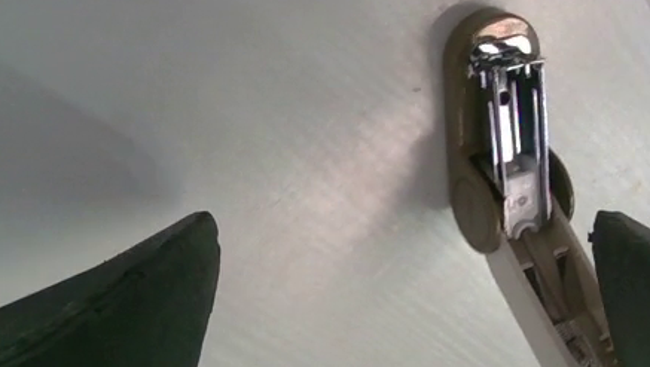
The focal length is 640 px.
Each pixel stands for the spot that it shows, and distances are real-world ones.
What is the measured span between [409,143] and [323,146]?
2.5cm

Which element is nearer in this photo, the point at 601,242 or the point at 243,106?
the point at 601,242

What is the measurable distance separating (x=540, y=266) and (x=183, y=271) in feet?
0.31

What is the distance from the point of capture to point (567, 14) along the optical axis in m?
0.18

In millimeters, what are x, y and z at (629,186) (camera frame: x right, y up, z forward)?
(108, -1, 216)

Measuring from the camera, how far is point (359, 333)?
203mm

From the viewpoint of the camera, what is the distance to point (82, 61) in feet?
0.48

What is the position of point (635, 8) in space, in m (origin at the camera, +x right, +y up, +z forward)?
(0.096, 0.054, 0.185)

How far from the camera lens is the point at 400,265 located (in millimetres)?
198

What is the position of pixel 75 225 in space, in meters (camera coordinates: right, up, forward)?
(-0.058, -0.010, 0.161)

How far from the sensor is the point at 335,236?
0.19m

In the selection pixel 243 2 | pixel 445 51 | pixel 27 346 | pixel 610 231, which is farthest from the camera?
pixel 445 51

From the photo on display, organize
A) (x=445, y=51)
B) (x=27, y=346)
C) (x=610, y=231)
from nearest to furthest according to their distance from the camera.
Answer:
(x=27, y=346), (x=610, y=231), (x=445, y=51)

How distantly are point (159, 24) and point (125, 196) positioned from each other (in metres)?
0.04

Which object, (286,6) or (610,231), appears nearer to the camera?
(610,231)

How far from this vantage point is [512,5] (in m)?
0.17

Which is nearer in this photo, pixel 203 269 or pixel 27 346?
pixel 27 346

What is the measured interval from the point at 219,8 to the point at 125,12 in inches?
0.78

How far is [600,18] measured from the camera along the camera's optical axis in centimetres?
18.3

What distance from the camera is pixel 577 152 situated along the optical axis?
0.20 metres

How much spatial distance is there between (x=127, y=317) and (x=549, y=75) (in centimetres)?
13.7

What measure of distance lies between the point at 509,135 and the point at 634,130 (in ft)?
0.22

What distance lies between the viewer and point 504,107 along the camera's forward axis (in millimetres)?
167
